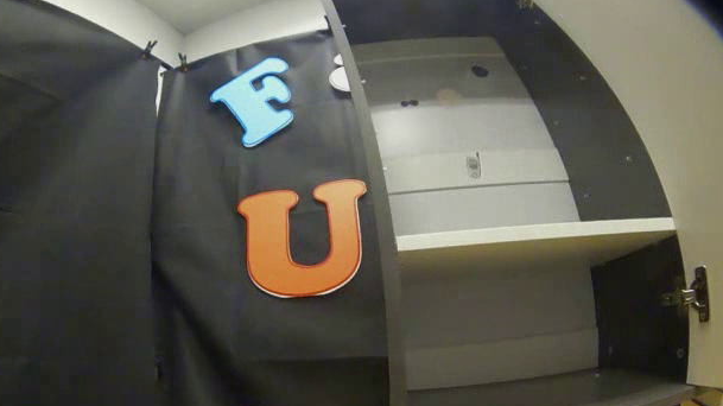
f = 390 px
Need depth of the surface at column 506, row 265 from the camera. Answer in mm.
approx. 427 mm

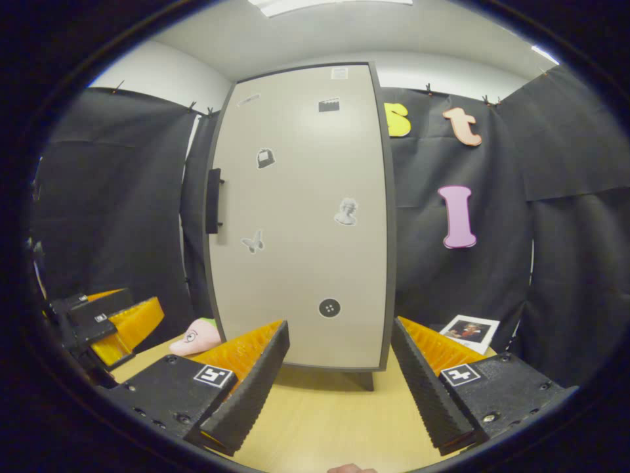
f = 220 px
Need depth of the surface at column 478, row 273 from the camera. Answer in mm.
approx. 712 mm

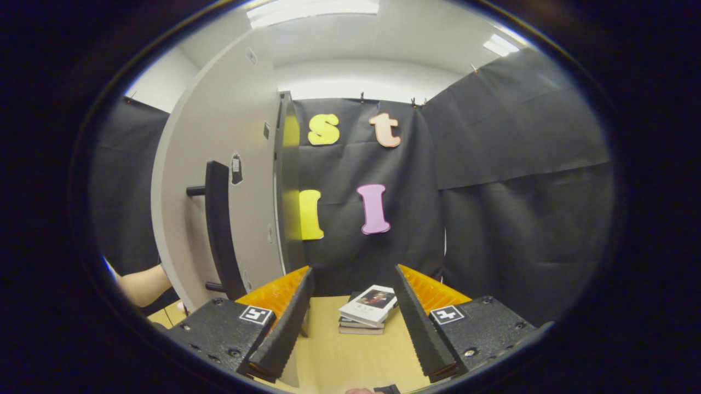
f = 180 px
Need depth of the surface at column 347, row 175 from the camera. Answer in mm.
approx. 784 mm

